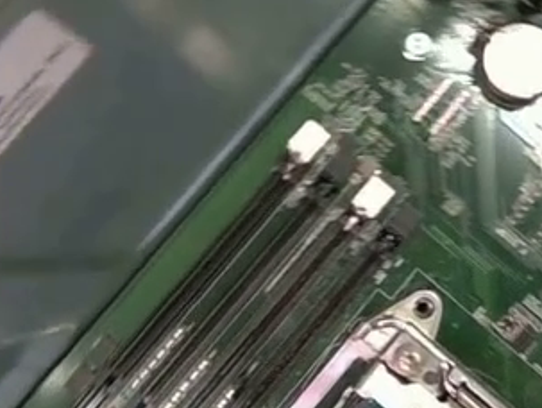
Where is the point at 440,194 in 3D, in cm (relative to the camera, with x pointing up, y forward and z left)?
(0.3, 18.5, -4.5)

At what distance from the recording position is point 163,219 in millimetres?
183

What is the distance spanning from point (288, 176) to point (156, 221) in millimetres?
35

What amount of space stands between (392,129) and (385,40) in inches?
0.95

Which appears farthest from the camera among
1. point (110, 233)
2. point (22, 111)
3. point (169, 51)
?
point (110, 233)

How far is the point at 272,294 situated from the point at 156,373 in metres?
0.04

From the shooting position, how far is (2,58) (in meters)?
0.07

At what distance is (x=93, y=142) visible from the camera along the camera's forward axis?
0.356 ft

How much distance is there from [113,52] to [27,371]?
119 millimetres

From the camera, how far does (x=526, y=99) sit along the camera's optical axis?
18.2 centimetres

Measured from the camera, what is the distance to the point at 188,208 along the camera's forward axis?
0.19m

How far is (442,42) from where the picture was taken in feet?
0.62

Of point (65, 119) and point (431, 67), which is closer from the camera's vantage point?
point (65, 119)

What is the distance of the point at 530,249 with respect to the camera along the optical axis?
0.18 metres

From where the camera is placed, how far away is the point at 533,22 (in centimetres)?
18.6

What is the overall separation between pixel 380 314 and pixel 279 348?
27 mm

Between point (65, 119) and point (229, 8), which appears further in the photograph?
point (229, 8)

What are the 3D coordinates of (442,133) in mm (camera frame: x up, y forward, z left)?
(19, 186, -46)

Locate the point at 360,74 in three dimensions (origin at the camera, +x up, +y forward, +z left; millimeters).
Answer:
(35, 189, -24)

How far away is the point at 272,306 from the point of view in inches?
7.27

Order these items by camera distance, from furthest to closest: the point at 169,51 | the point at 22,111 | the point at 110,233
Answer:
the point at 110,233, the point at 169,51, the point at 22,111
